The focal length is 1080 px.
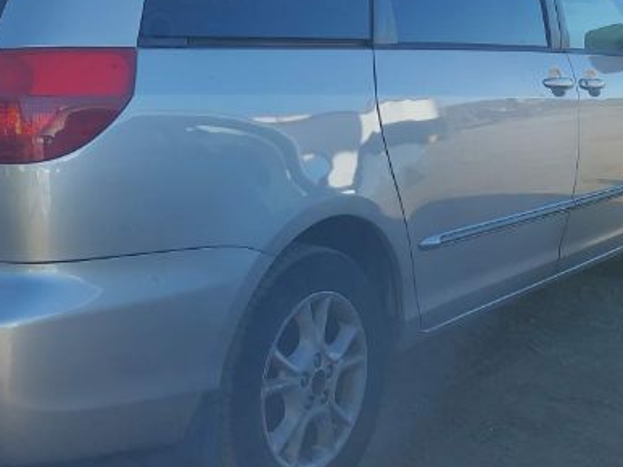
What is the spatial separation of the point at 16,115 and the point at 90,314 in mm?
492

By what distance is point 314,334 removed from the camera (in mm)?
3256

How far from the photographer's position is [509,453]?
384 centimetres

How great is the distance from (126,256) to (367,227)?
3.38 feet

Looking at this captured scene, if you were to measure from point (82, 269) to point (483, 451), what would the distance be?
74.3 inches

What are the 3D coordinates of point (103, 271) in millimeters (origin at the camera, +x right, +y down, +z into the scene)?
(-490, 89, 2512)

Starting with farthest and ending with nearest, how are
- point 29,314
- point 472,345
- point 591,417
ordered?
point 472,345 > point 591,417 > point 29,314

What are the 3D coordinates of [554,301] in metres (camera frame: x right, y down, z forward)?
(1.22, 0.34, 5.59)

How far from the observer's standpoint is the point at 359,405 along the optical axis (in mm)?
3455

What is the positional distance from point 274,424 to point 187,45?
1168 millimetres

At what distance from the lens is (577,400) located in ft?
14.2

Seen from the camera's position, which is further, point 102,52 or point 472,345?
point 472,345

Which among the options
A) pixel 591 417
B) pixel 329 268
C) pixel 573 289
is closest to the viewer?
pixel 329 268

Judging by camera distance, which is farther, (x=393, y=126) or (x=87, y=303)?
(x=393, y=126)

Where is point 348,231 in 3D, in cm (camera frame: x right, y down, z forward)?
(11, -1, 335)

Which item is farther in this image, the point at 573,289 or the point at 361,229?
the point at 573,289

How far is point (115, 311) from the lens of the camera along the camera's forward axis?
253cm

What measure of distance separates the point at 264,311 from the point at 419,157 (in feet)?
2.72

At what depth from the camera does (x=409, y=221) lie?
349 centimetres

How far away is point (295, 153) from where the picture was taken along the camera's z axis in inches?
117

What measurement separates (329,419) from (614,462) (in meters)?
1.09

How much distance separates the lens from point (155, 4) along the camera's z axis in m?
2.70

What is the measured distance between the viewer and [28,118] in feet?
7.84
